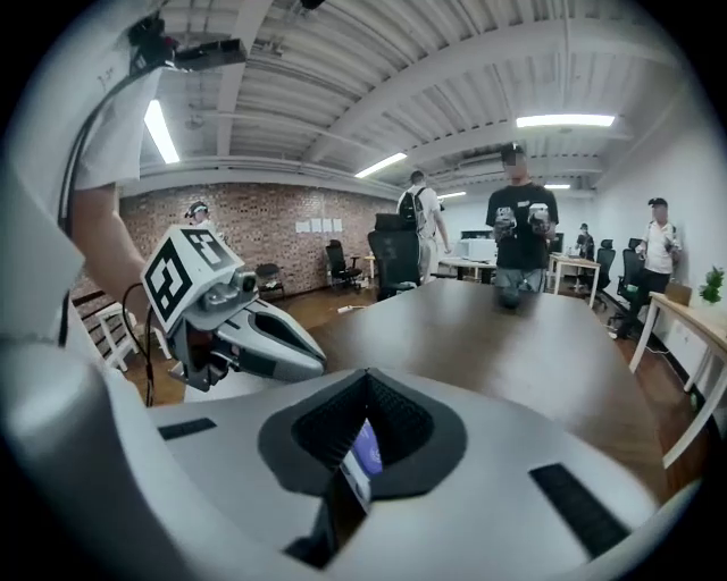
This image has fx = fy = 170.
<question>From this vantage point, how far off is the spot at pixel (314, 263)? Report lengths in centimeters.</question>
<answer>Approx. 381cm.</answer>
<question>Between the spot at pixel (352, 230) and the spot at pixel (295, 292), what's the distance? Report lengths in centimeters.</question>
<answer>Approx. 215cm.</answer>
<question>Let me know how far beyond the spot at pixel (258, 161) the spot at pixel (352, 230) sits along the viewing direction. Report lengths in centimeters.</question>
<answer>Approx. 205cm.</answer>
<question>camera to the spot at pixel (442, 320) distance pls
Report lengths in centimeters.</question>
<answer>Approx. 50cm.</answer>
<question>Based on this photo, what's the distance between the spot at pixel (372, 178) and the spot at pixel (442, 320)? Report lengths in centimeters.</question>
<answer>Approx. 468cm.</answer>
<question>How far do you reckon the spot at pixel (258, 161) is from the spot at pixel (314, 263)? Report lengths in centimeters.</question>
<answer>Approx. 236cm.</answer>
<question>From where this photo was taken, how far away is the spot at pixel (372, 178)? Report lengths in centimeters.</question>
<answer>Approx. 412cm.</answer>
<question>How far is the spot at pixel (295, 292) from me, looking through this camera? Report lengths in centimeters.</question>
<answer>Approx. 359cm.</answer>
